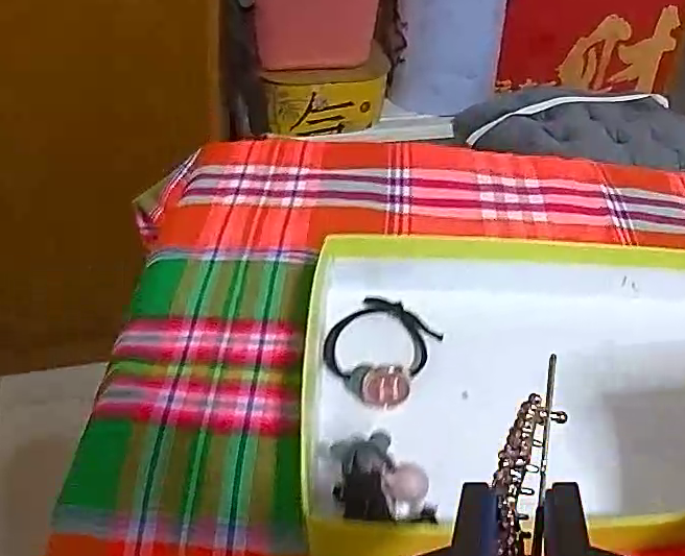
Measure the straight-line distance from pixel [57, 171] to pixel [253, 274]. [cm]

I get 50.1 centimetres.

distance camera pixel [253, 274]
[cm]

Roughly 33.6 centimetres from the viewpoint.

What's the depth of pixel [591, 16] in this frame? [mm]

Somewhere near 1051 millimetres.

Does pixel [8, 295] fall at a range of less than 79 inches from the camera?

Yes.

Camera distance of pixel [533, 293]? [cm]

Depth: 31.9 centimetres.

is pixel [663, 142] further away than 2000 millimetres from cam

No.

